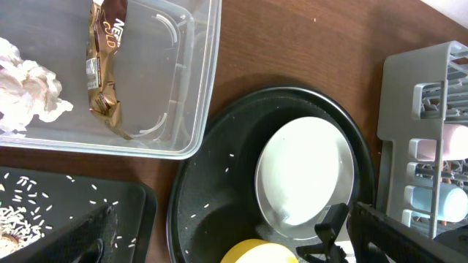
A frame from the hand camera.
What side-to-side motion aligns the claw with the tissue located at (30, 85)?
Left by 181 millimeters
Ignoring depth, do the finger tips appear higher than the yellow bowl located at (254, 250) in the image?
Yes
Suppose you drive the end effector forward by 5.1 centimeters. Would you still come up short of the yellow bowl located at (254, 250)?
Yes
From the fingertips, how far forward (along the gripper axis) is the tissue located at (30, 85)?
134 millimeters
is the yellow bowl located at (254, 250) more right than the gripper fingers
Yes
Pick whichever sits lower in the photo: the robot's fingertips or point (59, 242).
Point (59, 242)
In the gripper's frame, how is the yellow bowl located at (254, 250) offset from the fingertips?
Right by 25 millimeters, down by 190 millimeters and forward by 128 millimeters
